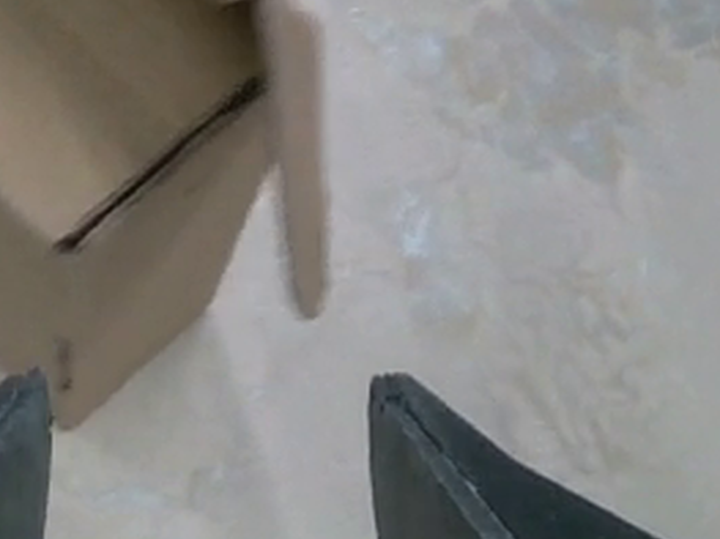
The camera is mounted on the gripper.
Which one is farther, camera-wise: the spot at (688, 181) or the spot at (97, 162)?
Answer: the spot at (688, 181)
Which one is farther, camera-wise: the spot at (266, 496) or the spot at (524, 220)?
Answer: the spot at (524, 220)
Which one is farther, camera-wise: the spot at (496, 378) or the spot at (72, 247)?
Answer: the spot at (496, 378)
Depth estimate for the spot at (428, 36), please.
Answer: 44.3 cm
